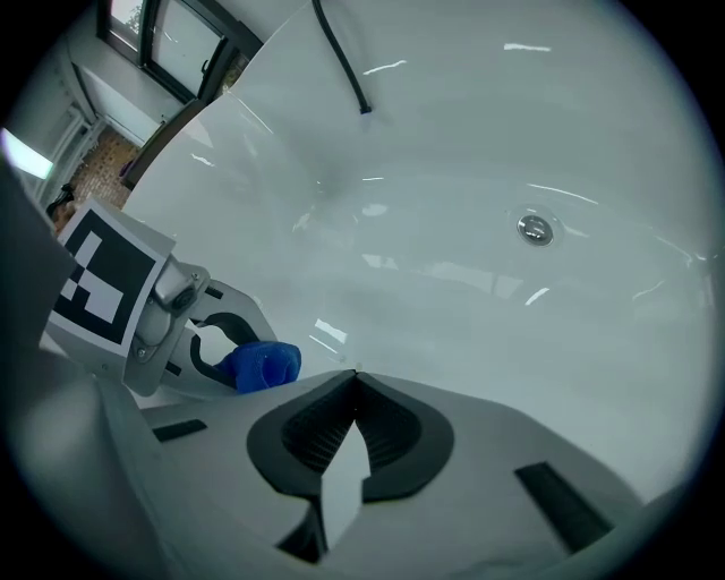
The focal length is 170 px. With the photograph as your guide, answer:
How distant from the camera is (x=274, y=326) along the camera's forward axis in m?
0.388

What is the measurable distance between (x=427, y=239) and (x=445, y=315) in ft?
0.459

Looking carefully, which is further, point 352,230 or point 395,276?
point 352,230

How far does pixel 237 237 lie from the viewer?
38.3 cm

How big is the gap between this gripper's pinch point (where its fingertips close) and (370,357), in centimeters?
17.2

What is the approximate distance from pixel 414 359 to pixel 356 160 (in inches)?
18.37

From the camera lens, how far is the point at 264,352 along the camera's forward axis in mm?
119

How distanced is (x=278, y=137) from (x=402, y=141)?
1.153 feet

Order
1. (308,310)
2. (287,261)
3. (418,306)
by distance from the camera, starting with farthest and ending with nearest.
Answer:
(287,261) → (308,310) → (418,306)

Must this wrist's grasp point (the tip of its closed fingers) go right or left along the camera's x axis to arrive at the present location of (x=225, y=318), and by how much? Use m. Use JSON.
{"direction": "left", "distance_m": 0.107}

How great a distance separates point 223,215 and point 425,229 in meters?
0.482

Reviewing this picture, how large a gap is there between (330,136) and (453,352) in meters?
0.527

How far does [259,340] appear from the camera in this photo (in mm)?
141

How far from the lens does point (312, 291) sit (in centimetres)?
37.0

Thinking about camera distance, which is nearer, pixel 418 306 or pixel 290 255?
pixel 418 306

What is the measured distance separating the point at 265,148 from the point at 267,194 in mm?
138

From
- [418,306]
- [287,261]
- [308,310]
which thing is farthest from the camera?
[287,261]

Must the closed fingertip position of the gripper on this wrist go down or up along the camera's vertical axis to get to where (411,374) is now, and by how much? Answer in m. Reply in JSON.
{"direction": "down", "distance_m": 0.072}

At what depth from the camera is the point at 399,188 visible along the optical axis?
359 mm

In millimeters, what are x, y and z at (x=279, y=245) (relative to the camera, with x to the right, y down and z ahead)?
(-227, -124, 448)

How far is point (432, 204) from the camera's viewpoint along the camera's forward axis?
12.19 inches

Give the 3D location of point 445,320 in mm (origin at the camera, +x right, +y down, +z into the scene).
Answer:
(128, 46, 236)

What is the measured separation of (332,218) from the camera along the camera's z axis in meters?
0.425

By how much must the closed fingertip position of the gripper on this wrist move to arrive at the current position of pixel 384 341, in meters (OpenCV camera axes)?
(0.047, 0.031, 0.160)

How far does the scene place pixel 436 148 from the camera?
0.272 meters

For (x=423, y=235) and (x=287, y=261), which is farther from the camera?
(x=287, y=261)

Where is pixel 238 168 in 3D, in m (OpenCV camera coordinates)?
(-0.325, -0.324, 0.342)
